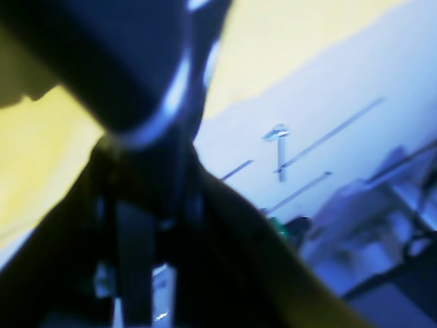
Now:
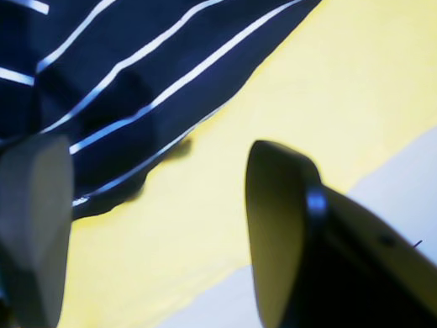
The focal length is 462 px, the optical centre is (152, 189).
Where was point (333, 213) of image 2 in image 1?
on the gripper
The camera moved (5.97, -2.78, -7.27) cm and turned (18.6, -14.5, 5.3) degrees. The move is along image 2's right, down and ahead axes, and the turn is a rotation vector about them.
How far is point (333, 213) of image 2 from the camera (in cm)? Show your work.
Same point in image 1: it moves with the camera, so can't triangulate
Depth ~ 8.3 cm
